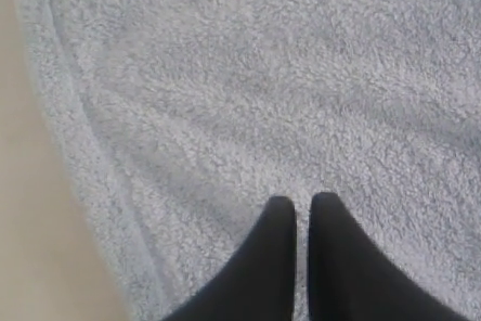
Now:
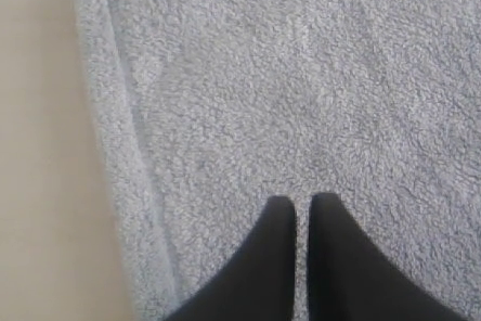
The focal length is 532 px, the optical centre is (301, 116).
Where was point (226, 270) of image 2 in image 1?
on the gripper
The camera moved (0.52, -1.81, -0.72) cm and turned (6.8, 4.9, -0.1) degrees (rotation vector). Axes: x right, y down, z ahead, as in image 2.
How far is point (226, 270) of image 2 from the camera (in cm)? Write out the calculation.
In image 1: it moves with the camera, so can't triangulate
Depth by eye ≈ 8.1 cm
